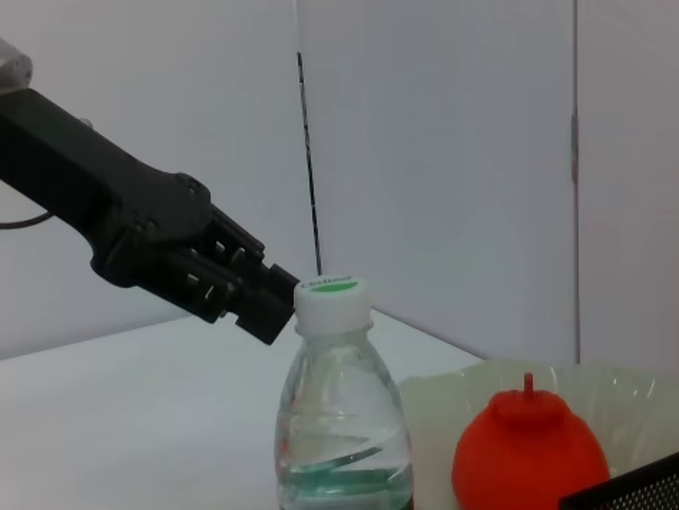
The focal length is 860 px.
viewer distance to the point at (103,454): 623 millimetres
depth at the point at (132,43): 844 millimetres
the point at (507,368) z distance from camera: 572 millimetres
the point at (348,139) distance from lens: 869 millimetres
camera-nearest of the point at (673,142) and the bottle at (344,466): The bottle at (344,466)
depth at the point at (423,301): 810 millimetres
